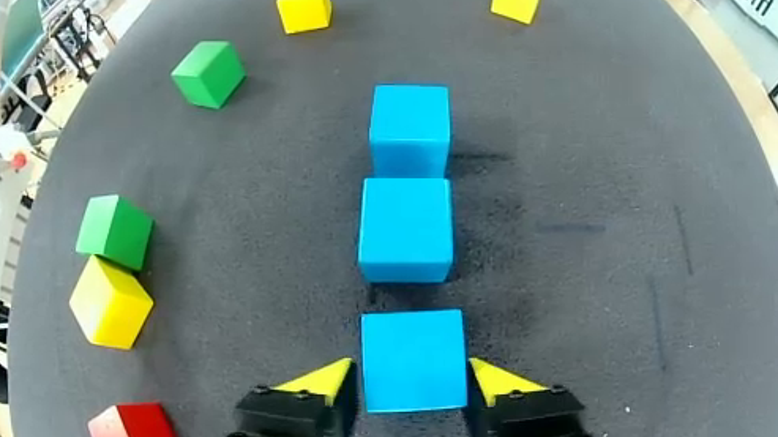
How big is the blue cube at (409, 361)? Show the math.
Physical span ≈ 3.0 cm
Endpoints: (363, 364), (464, 359)
Span in pixels = √((464 - 363)² + (364 - 359)²) = 101 px
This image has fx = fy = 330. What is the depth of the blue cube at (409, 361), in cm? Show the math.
Distance from the camera = focal length · physical span / span in pixels = 330 · 3.0 / 101 = 9.8 cm
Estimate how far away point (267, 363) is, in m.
0.116
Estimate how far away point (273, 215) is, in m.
0.138
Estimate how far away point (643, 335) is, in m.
0.124
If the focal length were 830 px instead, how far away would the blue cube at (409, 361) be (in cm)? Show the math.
Distance from the camera = focal length · physical span / span in pixels = 830 · 3.0 / 101 = 24.7 cm
